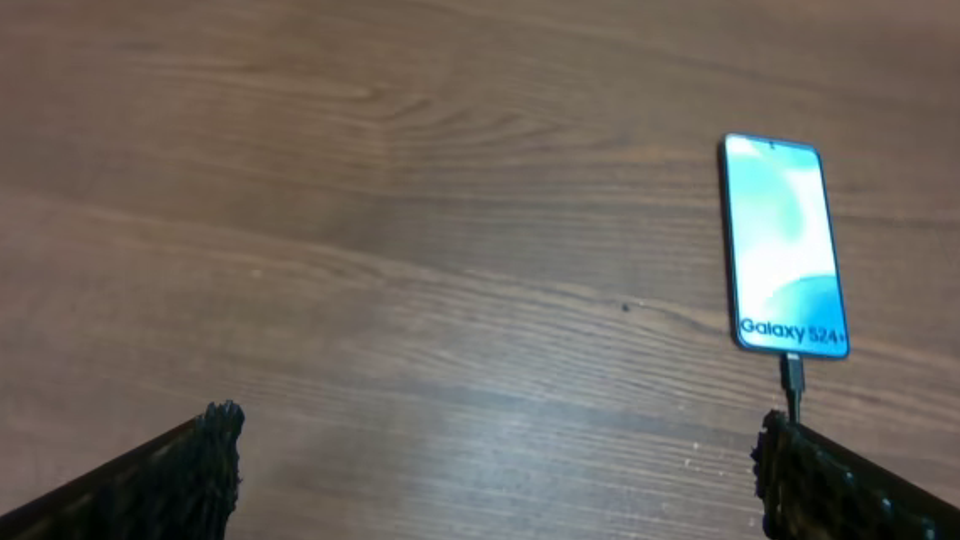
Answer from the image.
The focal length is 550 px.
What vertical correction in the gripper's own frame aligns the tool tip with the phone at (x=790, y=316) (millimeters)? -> Down 118 millimeters.
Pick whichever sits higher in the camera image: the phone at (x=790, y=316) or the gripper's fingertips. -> The phone at (x=790, y=316).
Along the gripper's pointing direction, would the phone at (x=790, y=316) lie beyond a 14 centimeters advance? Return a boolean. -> True
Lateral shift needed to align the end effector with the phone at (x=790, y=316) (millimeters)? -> Right 182 millimeters.
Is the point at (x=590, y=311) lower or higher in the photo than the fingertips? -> Higher.
